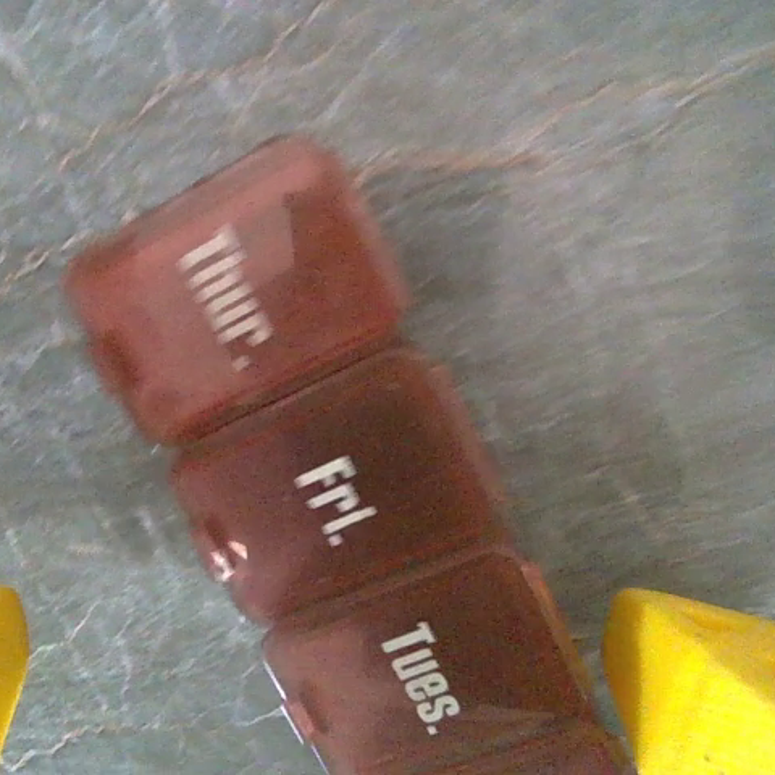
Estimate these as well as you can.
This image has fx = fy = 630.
The approach depth from the fingertips to the reddish-brown pill organizer at (239,310) is about 0.7 centimetres.
Aiming the end effector at the reddish-brown pill organizer at (239,310) requires, in the camera image, a move up.
Centering the tool tip on the reddish-brown pill organizer at (239,310) calls for a sideways translation of 1.0 centimetres to the left.
